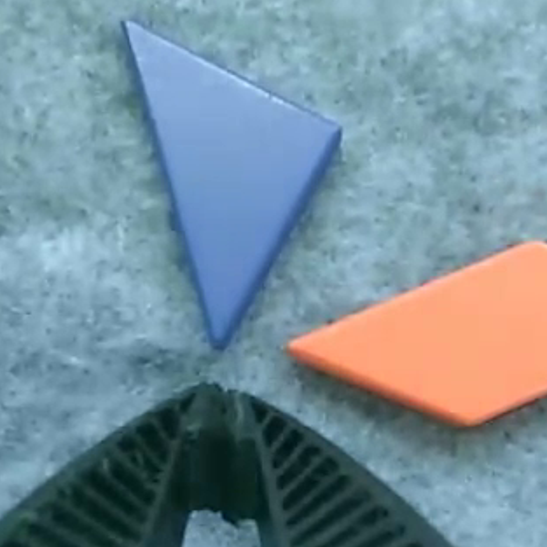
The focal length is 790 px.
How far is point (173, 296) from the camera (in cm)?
15.2
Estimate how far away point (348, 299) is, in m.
0.15
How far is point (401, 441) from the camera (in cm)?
14.7
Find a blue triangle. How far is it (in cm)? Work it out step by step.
Pixel: (228, 161)
Edge pixels: (168, 186), (340, 138)
Size in the image = √((340 - 168)² + (186 - 138)²) = 179 px
Physical size ≈ 3.4 cm
Depth = focal length × physical size / size in the image = 790 × 3.4 / 179 = 15.0 cm
